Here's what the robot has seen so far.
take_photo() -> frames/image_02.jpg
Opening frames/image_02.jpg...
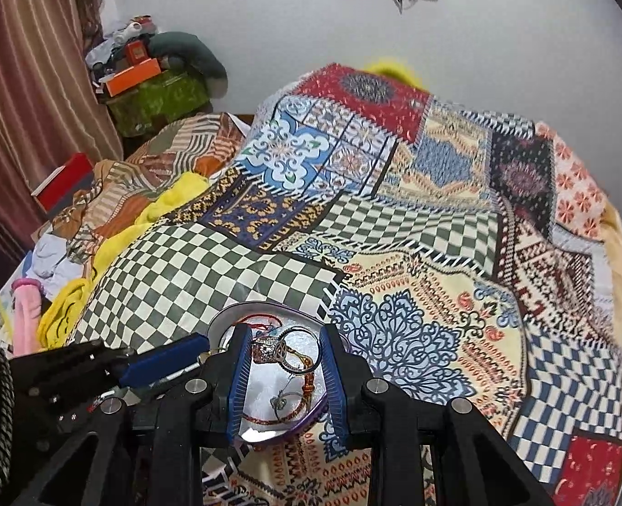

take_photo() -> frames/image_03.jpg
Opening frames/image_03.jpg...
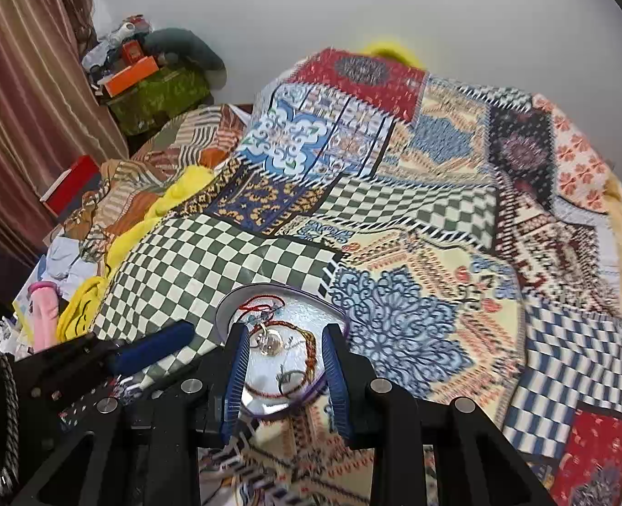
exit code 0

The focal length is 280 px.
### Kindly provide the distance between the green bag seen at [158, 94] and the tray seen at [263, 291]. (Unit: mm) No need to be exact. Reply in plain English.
The distance separating the green bag seen at [158, 94] and the tray seen at [263, 291] is roughly 1428 millimeters.

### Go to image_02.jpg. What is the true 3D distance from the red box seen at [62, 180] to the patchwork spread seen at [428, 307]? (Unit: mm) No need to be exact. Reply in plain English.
A straight line from the red box seen at [62, 180] to the patchwork spread seen at [428, 307] would be 1218 millimeters long.

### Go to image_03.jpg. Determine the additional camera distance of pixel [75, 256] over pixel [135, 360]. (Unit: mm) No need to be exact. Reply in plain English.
Behind pixel [135, 360], at a greater camera distance, sits pixel [75, 256], by 429 millimeters.

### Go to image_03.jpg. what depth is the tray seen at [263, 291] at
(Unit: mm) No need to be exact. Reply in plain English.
Looking through the camera, the tray seen at [263, 291] is about 216 millimeters away.

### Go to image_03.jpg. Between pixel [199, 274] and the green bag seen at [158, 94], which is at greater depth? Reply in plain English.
Of pixel [199, 274] and the green bag seen at [158, 94], the one with the larger depth is the green bag seen at [158, 94].

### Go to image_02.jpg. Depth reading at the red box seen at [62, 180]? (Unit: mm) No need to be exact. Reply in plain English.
The depth of the red box seen at [62, 180] is 750 millimeters.

